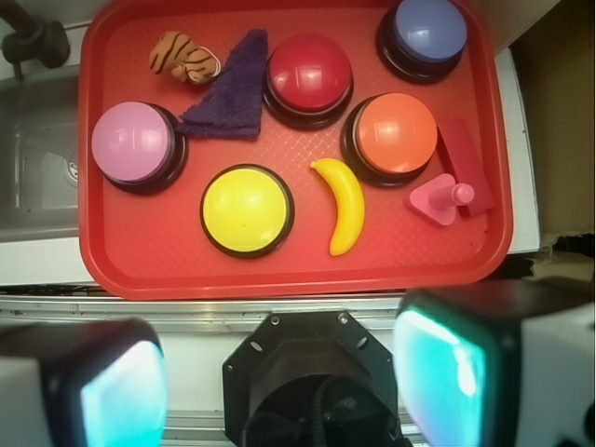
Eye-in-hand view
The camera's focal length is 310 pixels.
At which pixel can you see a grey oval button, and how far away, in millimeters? I can't spot any grey oval button.
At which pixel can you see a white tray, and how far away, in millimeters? I can't answer that: there isn't a white tray in the photo.
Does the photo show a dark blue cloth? Yep
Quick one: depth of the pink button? Roughly 260 mm from the viewpoint.
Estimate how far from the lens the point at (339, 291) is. The point at (339, 291) sits about 281 mm away.
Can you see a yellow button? Yep
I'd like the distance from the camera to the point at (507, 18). I'd estimate 262 mm.
